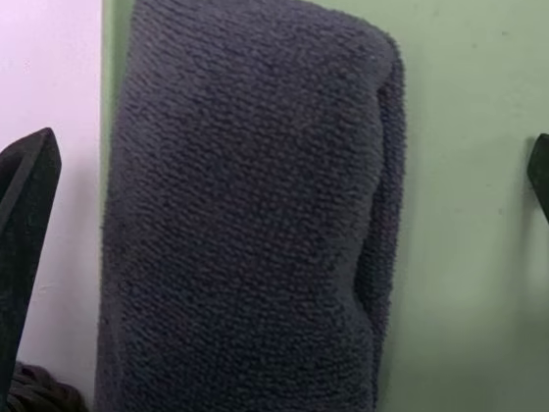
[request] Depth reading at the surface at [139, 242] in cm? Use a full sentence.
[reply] The surface at [139, 242] sits 9.7 cm from the camera.
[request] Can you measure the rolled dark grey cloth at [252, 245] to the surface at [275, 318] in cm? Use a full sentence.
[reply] The surface at [275, 318] lies at a distance from the rolled dark grey cloth at [252, 245] of about 1.2 cm.
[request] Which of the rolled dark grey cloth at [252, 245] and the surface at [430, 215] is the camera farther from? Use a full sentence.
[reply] Of the rolled dark grey cloth at [252, 245] and the surface at [430, 215], the more remote from the camera is the surface at [430, 215].
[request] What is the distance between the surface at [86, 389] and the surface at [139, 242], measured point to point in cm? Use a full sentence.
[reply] The actual distance between the surface at [86, 389] and the surface at [139, 242] is close to 8.6 cm.
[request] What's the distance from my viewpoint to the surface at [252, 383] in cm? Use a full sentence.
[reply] The distance between the camera and the surface at [252, 383] comes out to 10.0 cm.
